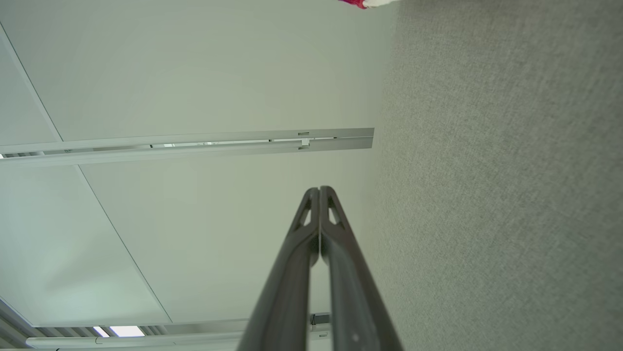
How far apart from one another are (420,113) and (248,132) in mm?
573

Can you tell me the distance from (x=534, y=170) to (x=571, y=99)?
3.8 cm

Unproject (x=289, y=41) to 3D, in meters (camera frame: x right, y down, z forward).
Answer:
(-0.059, -0.341, 0.610)

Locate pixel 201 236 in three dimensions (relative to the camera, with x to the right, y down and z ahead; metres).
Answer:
(-0.413, 0.229, 0.888)

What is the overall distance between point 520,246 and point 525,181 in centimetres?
3.9

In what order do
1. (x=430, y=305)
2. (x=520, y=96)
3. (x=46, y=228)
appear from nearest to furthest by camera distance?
(x=520, y=96)
(x=430, y=305)
(x=46, y=228)

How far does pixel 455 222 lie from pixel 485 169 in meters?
0.05

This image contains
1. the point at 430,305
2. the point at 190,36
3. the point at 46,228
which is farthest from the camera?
the point at 46,228

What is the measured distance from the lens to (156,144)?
2.344 feet

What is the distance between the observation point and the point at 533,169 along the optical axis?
124 millimetres

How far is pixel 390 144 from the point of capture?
1.055 feet

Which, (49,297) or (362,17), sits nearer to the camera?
(362,17)

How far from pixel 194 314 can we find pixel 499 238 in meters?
1.35

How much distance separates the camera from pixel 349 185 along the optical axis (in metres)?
0.85

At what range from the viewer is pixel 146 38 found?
0.58 meters

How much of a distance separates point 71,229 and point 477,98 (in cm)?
120.0

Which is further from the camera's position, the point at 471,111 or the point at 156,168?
the point at 156,168

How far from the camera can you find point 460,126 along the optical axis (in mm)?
179

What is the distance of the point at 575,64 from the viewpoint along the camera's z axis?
0.10 metres

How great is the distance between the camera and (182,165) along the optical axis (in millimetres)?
748

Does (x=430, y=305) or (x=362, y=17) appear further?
(x=362, y=17)

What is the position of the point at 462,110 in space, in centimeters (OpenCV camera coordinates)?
(11.1, -4.7, 17.5)

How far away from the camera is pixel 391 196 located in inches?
12.85
